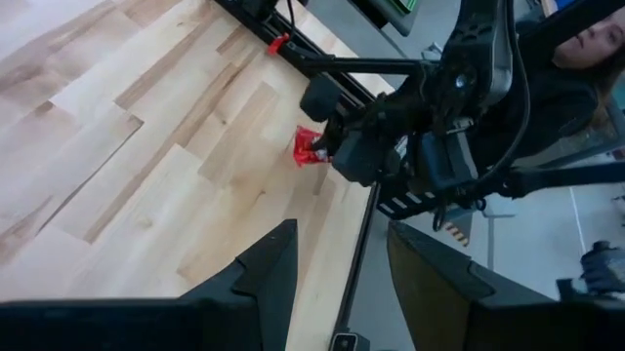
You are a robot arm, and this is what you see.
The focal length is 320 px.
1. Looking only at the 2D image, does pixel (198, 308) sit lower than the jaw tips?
Yes.
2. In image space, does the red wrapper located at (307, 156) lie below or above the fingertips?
The red wrapper located at (307, 156) appears above the fingertips in the shot.
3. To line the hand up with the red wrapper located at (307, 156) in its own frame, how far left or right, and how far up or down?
The gripper should go 2.4 centimeters to the left and 7.9 centimeters down.
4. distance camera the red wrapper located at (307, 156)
That's 48.5 centimeters.
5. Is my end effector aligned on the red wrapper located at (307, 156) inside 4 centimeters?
no
